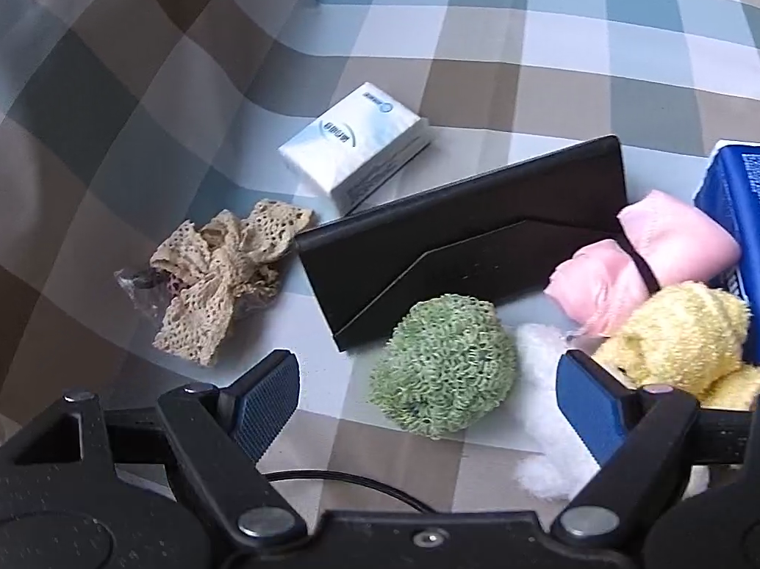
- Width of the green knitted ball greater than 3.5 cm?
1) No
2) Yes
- 2
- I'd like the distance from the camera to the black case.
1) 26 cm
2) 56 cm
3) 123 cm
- 1
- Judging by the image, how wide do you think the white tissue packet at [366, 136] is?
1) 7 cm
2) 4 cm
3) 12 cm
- 1
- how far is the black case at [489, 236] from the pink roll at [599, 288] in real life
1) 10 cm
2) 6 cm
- 2
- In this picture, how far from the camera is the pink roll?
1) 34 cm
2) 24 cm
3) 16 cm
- 2
